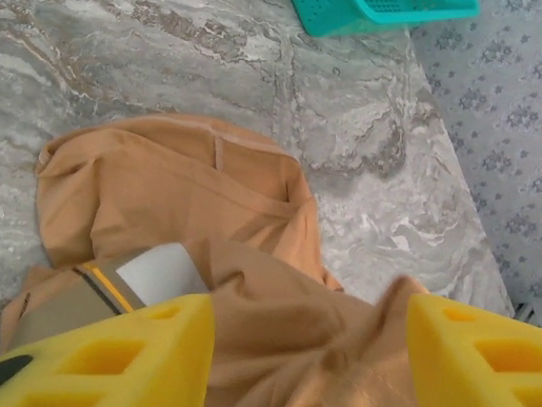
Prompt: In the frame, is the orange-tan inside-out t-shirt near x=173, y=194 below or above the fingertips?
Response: Above

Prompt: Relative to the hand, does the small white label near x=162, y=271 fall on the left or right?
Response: left

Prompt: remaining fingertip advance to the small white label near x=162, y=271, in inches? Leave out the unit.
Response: 5

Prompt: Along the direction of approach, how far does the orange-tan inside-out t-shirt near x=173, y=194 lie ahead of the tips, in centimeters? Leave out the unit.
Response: 22

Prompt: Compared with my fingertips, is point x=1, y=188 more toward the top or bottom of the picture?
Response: Top

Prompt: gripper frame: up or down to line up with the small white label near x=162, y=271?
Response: down

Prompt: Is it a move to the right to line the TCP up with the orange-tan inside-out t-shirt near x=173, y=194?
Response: No

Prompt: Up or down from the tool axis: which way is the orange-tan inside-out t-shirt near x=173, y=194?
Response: down

